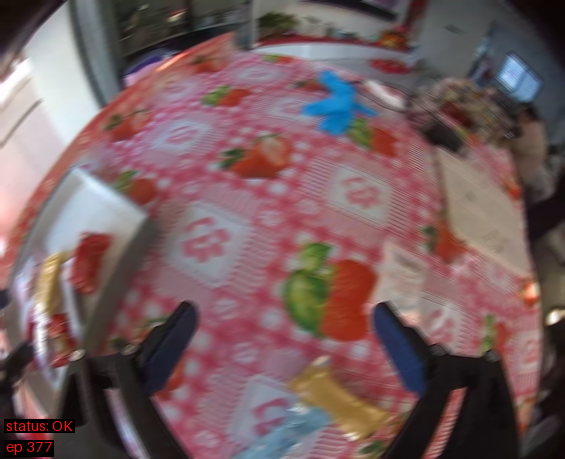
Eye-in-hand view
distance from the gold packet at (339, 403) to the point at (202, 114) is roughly 38.6cm
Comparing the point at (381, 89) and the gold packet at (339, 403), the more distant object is the point at (381, 89).
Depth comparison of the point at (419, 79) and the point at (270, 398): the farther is the point at (419, 79).
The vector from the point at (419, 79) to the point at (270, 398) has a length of 352.0cm.
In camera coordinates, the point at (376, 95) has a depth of 34.0cm.
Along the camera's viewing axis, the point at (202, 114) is 27.4cm out.
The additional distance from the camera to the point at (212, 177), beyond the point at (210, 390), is 8.3cm.
